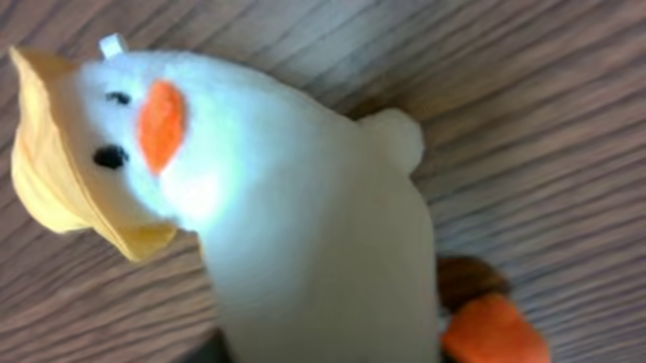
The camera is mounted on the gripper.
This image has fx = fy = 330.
the white duck plush at pixel (172, 142) gripper-relative location ... 0.027 m left, 0.052 m up, 0.013 m back
